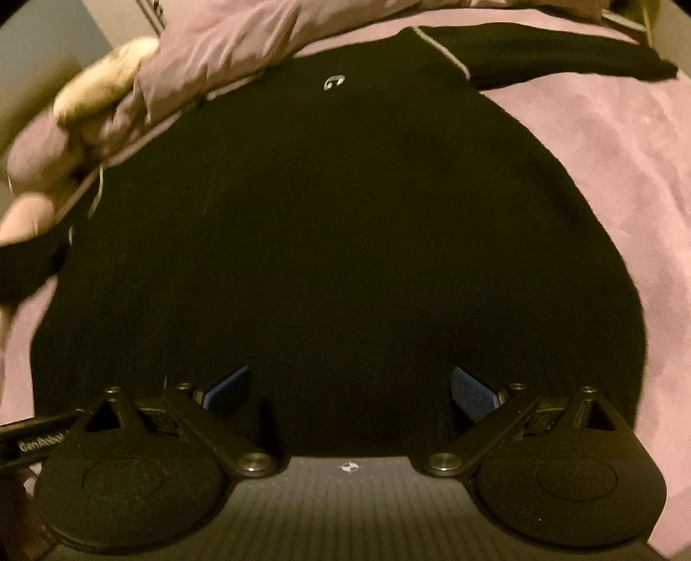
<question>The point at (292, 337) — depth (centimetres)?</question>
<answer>19.0 centimetres</answer>
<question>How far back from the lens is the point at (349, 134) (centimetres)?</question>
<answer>26.4 centimetres</answer>
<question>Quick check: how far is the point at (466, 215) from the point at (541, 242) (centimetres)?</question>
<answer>5.1 centimetres</answer>
